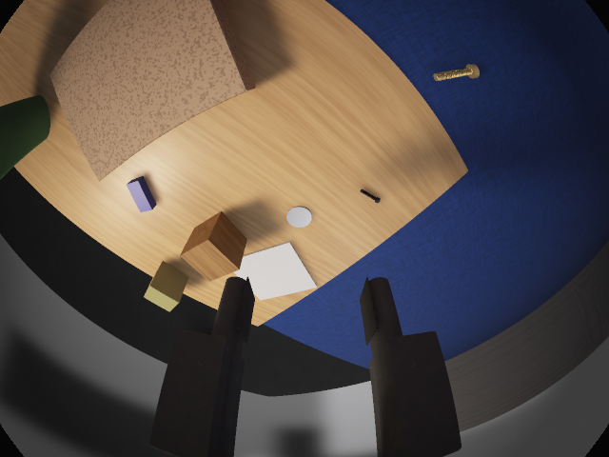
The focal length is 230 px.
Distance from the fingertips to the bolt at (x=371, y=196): 99 millimetres.
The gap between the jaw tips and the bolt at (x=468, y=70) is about 189 millimetres.
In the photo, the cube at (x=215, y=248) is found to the left of the gripper.
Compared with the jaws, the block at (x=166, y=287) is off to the left.
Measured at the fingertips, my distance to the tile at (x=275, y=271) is 121 millimetres.
